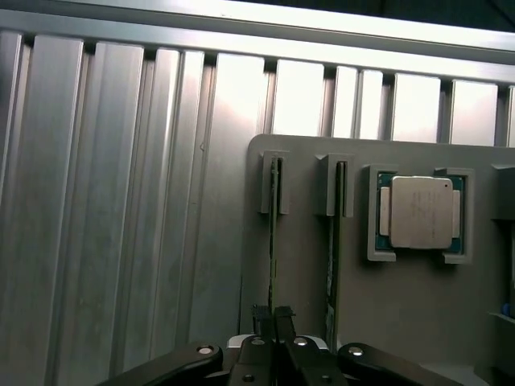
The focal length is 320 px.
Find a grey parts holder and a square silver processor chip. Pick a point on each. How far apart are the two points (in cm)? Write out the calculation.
Grey parts holder: pixel (421, 307), depth ~ 19.6 cm
Square silver processor chip: pixel (421, 209), depth ~ 18.5 cm
Gap across the image ~ 6.2 cm
Depth gap = 19.6 - 18.5 = 1.1 cm
Distance = sqrt(gap across the image**2 + depth gap**2) = sqrt(6.2**2 + 1.1**2) = 6.3 cm
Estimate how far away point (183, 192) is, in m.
0.204
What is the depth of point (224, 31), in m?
0.210
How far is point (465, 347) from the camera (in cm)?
19.6
